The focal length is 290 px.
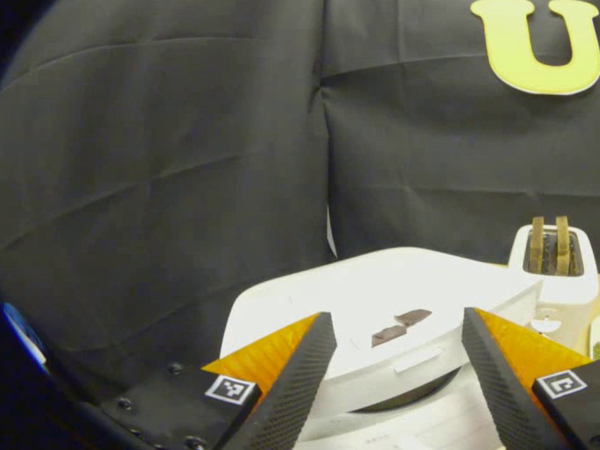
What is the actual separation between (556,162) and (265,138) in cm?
80.4

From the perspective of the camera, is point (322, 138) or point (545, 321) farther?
point (322, 138)

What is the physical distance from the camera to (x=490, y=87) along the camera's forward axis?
466 mm

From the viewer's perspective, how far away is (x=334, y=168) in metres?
0.93

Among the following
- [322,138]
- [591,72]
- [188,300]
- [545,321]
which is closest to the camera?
[545,321]

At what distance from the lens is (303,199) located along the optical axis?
3.099 ft

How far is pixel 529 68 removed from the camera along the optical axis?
374mm

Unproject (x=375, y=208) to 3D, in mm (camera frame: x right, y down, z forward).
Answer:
(240, -58, 869)

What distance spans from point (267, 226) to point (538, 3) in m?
1.06

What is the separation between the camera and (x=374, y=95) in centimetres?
71.8

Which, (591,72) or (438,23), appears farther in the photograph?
(438,23)

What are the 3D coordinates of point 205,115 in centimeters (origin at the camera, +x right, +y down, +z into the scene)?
(-28.3, -31.8, 69.2)

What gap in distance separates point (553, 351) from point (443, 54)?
2.494 feet

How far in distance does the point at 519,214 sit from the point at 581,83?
16.38 inches

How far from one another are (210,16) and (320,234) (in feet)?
2.99

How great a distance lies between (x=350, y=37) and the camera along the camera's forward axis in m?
0.71

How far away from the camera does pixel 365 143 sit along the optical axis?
0.80 m

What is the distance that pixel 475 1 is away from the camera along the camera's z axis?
0.39 meters

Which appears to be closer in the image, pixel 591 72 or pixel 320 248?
pixel 591 72

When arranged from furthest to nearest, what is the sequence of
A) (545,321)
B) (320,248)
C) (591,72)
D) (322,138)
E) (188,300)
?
1. (320,248)
2. (322,138)
3. (188,300)
4. (591,72)
5. (545,321)

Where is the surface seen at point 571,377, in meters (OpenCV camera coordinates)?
(0.077, 0.063, 0.045)

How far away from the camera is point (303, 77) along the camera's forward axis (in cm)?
82.5

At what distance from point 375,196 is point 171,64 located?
761 mm
